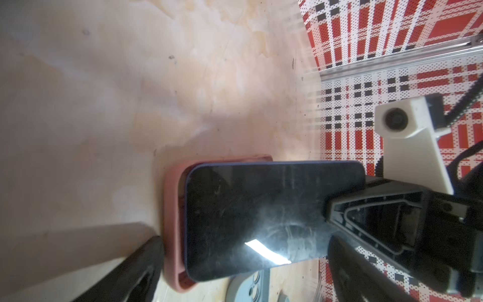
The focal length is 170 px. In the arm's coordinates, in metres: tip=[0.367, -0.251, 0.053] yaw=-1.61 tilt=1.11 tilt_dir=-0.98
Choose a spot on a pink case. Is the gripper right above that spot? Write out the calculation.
Pink case: at (176, 278)
Spot straight below the gripper: (213, 239)
Gap right in the image ≈ -0.014 m
Gap up in the image ≈ -0.019 m
Image right, in the arm's axes = (cos(yaw), sin(yaw)) = (cos(-1.61), sin(-1.61)) = (-0.039, -0.999)
Image up, in the arm's axes = (-sin(yaw), cos(yaw)) = (0.999, -0.039)
Move = gap right × image right + gap up × image up = -0.014 × (-0.039, -0.999) + (-0.019) × (0.999, -0.039) = (-0.018, 0.015) m
New position = tip + move = (0.367, -0.251) + (-0.018, 0.015) = (0.349, -0.236) m
Distance to move = √((-0.018)² + 0.015²) = 0.023 m
Lined up (within 0.02 m)? 0.023 ≥ 0.02, so no
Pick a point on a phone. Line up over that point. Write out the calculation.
Phone: at (257, 225)
Spot straight below the gripper: (213, 239)
Gap right in the image ≈ 0.023 m
Gap up in the image ≈ 0.004 m
Image right, in the arm's axes = (cos(yaw), sin(yaw)) = (cos(-1.61), sin(-1.61)) = (-0.039, -0.999)
Image up, in the arm's axes = (-sin(yaw), cos(yaw)) = (0.999, -0.039)
Move = gap right × image right + gap up × image up = 0.023 × (-0.039, -0.999) + 0.004 × (0.999, -0.039) = (0.003, -0.023) m
New position = tip + move = (0.367, -0.251) + (0.003, -0.023) = (0.370, -0.274) m
Distance to move = √(0.003² + (-0.023)²) = 0.023 m
Lined up already (within 0.02 m)? 0.023 ≥ 0.02, so no
